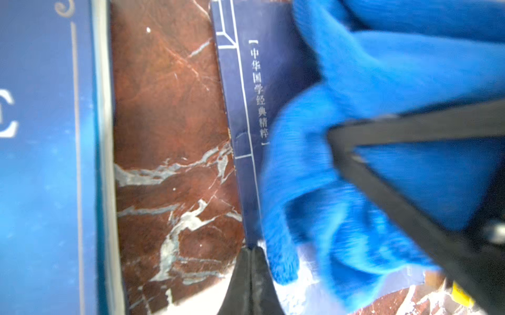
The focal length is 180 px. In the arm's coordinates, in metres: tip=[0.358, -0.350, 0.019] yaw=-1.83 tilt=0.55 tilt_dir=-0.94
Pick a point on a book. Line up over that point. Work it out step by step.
Book: at (60, 269)
Where the gripper would land: (245, 246)
Error right in the image ~ -0.074 m
Error up in the image ~ 0.014 m, after correcting for the viewing angle (in raw pixels, the point is below the landing spot)
Image right, in the arm's axes = (cos(yaw), sin(yaw)) = (cos(-1.83), sin(-1.83)) = (-0.256, -0.967)
Image up, in the arm's axes = (-sin(yaw), cos(yaw)) = (0.967, -0.256)
Move = error right * image right + error up * image up = -0.074 * (-0.256, -0.967) + 0.014 * (0.967, -0.256) = (0.032, 0.068) m
Target = tip + move = (0.358, -0.350) + (0.032, 0.068) = (0.390, -0.282) m
Length of the move = sqrt(0.032**2 + 0.068**2) = 0.075 m
Lined up before moving (within 0.02 m)? 0.075 >= 0.02, so no
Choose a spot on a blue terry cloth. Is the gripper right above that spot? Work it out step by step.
Blue terry cloth: at (407, 56)
Where the gripper would land: (245, 246)
Error right in the image ~ 0.045 m
Error up in the image ~ 0.087 m
Image right, in the arm's axes = (cos(yaw), sin(yaw)) = (cos(-1.83), sin(-1.83)) = (-0.256, -0.967)
Image up, in the arm's axes = (-sin(yaw), cos(yaw)) = (0.967, -0.256)
Move = error right * image right + error up * image up = 0.045 * (-0.256, -0.967) + 0.087 * (0.967, -0.256) = (0.073, -0.066) m
Target = tip + move = (0.358, -0.350) + (0.073, -0.066) = (0.431, -0.416) m
Length of the move = sqrt(0.073**2 + (-0.066)**2) = 0.098 m
Lined up (within 0.02 m)? 0.098 >= 0.02, so no
